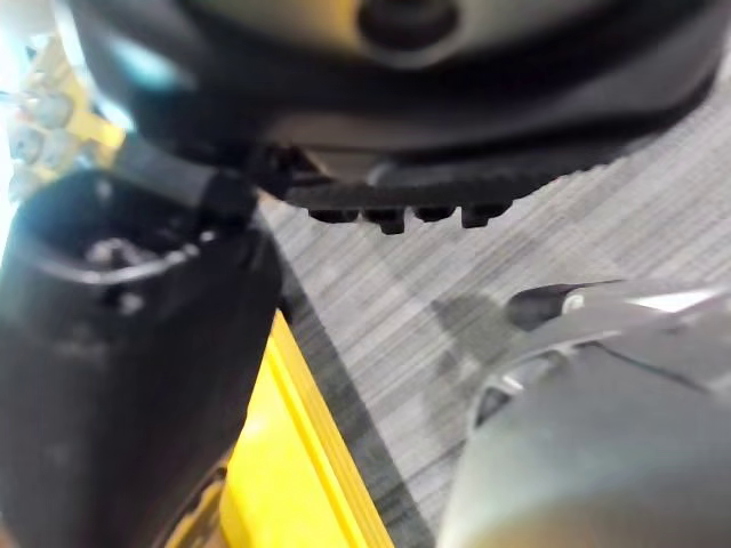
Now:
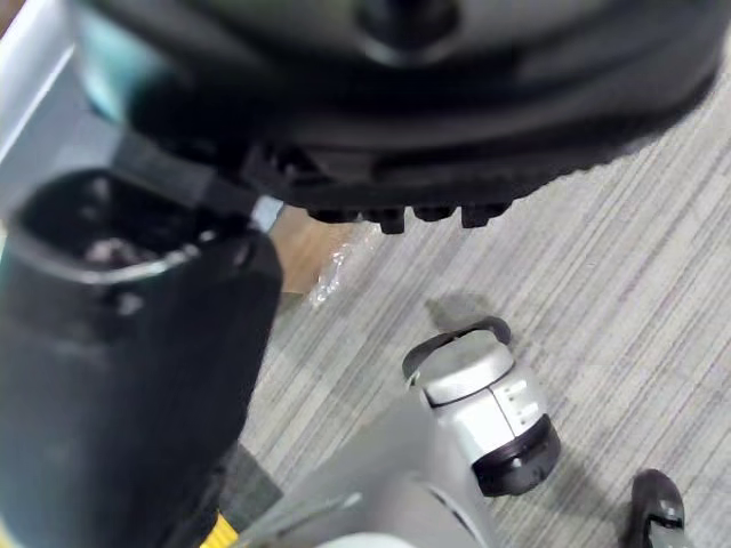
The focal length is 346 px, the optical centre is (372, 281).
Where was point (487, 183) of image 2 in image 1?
on the gripper
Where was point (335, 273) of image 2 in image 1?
hidden
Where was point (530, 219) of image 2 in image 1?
[705, 187]
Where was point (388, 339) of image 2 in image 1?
[492, 279]
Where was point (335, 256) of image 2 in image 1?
hidden
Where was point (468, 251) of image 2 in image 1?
[616, 206]
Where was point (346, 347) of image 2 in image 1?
[443, 276]
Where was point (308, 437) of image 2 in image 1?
[380, 351]
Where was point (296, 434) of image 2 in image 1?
[368, 345]
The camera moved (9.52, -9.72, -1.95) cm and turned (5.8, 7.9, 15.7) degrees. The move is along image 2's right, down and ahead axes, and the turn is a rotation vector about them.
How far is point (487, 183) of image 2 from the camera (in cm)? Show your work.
Match in image 1: it moves with the camera, so can't triangulate
Depth ~ 5.6 cm
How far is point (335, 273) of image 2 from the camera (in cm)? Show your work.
Match in image 1: hidden, so can't triangulate
Depth ~ 70.4 cm
